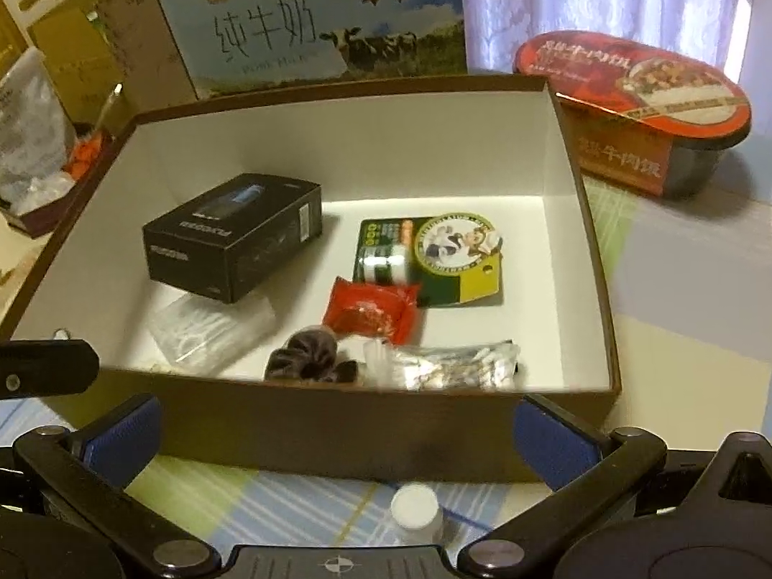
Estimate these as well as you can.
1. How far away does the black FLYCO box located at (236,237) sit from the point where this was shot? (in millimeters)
343 mm
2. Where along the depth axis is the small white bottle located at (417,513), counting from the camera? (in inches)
9.7 in
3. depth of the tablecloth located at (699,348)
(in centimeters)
30.3 cm
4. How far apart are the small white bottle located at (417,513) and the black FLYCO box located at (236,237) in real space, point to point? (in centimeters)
20.1 cm
